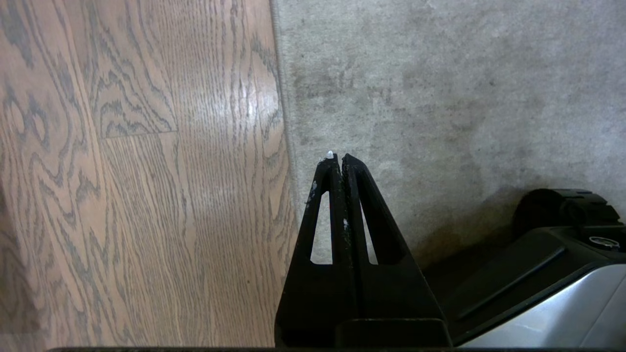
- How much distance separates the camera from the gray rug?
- about 0.462 metres
